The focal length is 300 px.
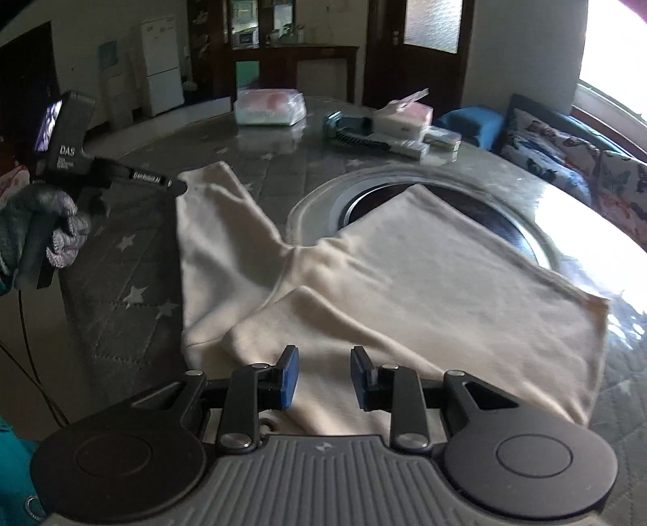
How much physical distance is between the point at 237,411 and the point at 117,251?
29.6 cm

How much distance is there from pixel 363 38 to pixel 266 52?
0.803m

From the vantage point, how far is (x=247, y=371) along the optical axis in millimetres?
93

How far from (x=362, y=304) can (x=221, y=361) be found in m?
0.111

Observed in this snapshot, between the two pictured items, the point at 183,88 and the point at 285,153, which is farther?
the point at 183,88

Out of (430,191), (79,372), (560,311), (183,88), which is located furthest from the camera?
(183,88)

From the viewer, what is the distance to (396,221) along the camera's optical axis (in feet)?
1.017

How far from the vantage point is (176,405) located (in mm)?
66

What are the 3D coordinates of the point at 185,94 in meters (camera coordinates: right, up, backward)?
(-1.997, 2.682, -3.396)

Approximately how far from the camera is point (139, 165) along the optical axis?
430 millimetres

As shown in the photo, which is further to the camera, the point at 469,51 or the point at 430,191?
the point at 469,51

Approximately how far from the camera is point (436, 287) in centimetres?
24.5

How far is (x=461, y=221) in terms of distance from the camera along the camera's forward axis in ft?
1.041

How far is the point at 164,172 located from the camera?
0.397 m

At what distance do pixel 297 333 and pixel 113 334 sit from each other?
158 millimetres

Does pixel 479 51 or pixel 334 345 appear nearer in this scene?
pixel 334 345

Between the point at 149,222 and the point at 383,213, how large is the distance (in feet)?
0.880

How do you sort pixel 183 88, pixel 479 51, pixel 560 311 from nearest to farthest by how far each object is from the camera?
pixel 560 311 < pixel 479 51 < pixel 183 88

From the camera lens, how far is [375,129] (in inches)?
18.57

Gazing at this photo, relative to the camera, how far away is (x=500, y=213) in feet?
1.143

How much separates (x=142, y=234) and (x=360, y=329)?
26.2 cm

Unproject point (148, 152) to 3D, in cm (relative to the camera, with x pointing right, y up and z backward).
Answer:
(-33.9, 24.6, -46.9)

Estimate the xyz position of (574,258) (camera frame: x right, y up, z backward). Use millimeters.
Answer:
(325, 28, -286)
